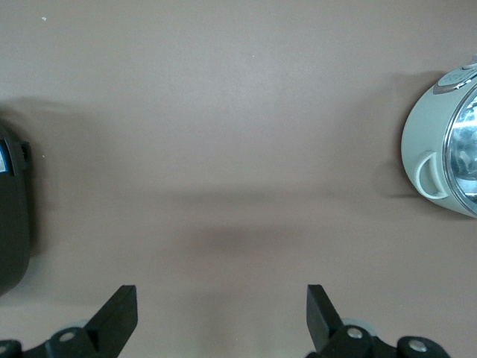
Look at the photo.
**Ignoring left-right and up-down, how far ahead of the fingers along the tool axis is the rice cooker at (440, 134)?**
258mm.

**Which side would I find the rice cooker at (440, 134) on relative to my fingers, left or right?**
Right.

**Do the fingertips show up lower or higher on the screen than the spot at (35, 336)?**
Higher.

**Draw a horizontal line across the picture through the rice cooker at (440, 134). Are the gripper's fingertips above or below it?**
Below.

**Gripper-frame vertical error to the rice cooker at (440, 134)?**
109mm up.

